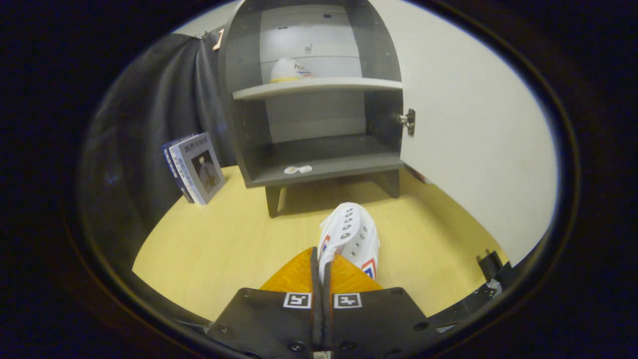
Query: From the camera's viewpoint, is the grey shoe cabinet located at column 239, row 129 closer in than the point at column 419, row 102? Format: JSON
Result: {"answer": false}
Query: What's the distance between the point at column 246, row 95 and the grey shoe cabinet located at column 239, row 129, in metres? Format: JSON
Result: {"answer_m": 0.077}
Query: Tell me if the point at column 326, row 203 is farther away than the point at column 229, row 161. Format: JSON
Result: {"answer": false}
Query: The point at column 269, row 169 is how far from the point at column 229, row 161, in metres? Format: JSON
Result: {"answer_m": 0.531}
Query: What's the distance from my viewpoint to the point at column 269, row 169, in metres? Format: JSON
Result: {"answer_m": 0.360}
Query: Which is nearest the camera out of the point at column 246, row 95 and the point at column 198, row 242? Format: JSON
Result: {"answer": "point at column 246, row 95"}
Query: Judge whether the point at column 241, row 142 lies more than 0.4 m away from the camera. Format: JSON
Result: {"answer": false}
